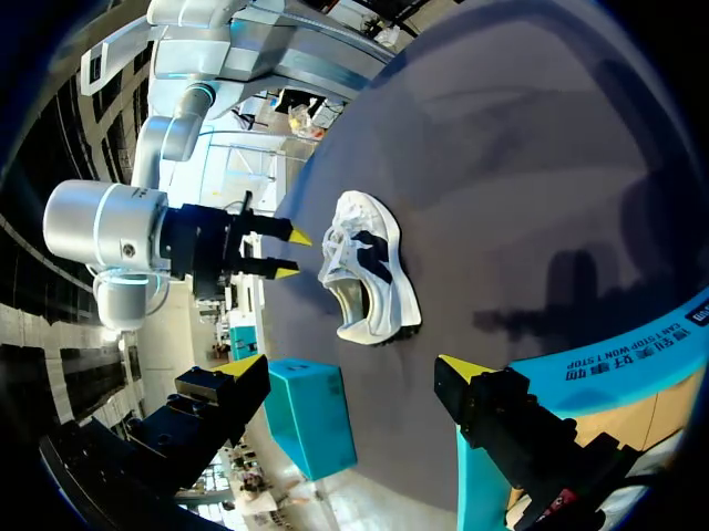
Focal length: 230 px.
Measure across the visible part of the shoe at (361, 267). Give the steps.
Actual size ≈ 13.2 cm
Edge pixels: (318, 278), (399, 258)
Apparent size = √((399 − 318)² + (278 − 258)²) = 83 px
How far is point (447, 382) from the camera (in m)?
0.093
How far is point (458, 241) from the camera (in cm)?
30.0
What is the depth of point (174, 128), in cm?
38.3
